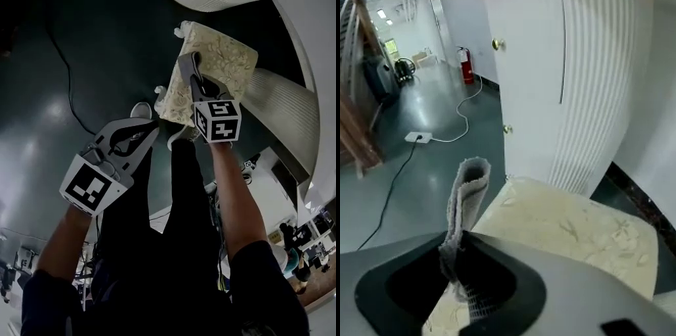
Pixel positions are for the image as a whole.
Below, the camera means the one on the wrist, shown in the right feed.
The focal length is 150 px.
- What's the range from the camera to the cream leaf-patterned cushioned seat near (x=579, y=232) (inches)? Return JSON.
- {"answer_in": 7.3}
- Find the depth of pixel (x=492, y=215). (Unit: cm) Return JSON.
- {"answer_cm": 20.0}
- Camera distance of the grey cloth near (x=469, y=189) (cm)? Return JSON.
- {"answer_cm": 11.1}
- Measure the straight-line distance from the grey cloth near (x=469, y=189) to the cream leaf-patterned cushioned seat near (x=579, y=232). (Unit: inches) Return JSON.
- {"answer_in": 5.9}
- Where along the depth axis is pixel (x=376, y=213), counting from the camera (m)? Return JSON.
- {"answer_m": 0.596}
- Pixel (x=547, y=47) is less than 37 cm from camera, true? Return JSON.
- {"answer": true}
